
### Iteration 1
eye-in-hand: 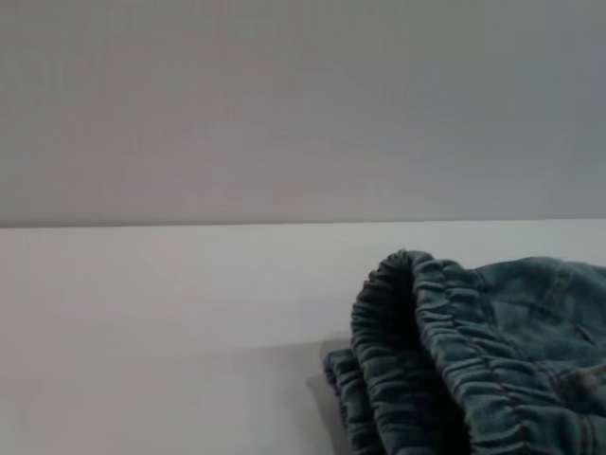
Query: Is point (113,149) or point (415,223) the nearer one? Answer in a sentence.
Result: That's point (113,149).
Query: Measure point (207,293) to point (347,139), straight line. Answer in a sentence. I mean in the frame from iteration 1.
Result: My estimate is 14.7 centimeters.

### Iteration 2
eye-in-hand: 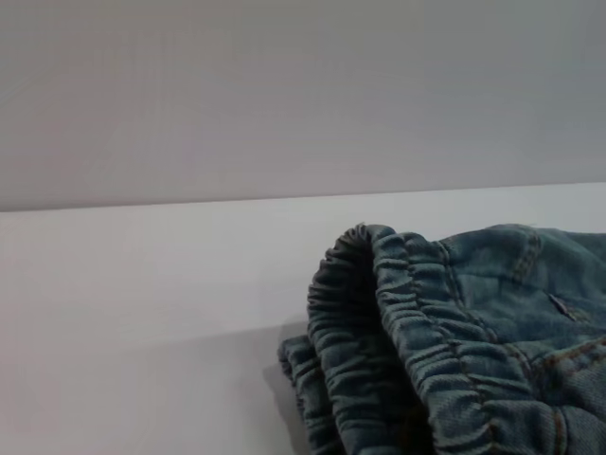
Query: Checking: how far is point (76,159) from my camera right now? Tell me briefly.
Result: About 34.7 centimeters.
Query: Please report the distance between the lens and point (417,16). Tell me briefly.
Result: Depth: 36.3 centimeters.
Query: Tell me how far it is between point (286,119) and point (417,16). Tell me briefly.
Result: Looks like 10.4 centimeters.
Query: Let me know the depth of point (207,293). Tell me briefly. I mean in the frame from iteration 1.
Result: Depth: 35.3 centimeters.
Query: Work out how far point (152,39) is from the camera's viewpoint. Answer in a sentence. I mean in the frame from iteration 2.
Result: It's 31.8 centimeters away.
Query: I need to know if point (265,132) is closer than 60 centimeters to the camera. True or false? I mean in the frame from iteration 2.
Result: true
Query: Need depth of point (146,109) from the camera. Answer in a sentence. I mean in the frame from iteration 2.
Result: The depth is 34.1 centimeters.
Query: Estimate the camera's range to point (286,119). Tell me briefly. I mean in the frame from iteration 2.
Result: Around 37.7 centimeters.
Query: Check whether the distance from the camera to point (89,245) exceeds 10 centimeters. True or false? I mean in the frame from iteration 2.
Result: true
